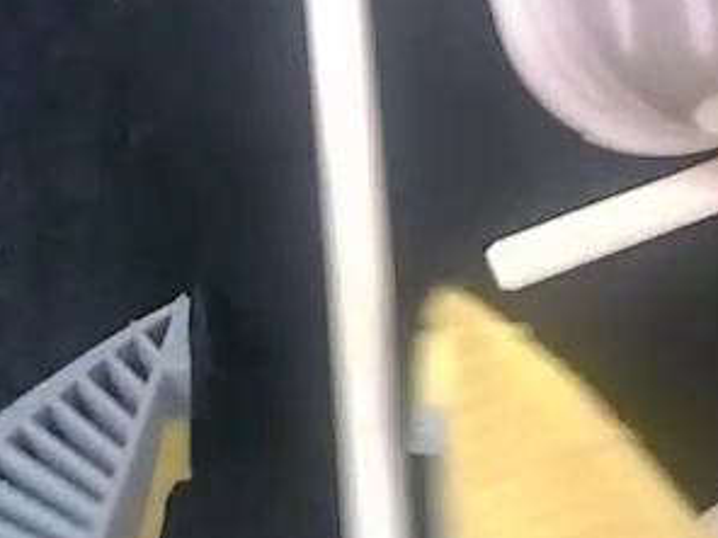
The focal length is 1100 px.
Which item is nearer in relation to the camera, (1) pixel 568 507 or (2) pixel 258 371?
(1) pixel 568 507

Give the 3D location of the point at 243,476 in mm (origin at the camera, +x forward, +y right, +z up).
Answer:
(153, -16, -28)

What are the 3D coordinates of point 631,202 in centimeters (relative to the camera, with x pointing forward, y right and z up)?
(14.1, 3.5, 0.9)

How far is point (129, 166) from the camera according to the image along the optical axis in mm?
144

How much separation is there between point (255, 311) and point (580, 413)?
0.051 m

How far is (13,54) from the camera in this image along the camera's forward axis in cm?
14.1

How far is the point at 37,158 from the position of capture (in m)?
0.143

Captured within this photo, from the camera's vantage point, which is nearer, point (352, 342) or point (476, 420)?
point (476, 420)

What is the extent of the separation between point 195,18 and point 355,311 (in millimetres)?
44

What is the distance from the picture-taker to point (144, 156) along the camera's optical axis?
14.4cm

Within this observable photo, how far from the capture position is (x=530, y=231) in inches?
5.62

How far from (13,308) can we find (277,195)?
0.039 m

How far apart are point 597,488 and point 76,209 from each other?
78 millimetres

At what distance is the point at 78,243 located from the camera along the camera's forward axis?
146 millimetres

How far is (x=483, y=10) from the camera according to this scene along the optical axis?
13.9cm

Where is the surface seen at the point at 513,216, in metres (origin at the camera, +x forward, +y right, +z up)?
(0.143, 0.020, 0.007)

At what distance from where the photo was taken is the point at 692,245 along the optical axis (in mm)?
142

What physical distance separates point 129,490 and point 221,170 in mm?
53

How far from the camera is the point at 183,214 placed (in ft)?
0.477

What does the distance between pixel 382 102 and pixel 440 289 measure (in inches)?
1.00

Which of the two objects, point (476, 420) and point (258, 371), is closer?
point (476, 420)
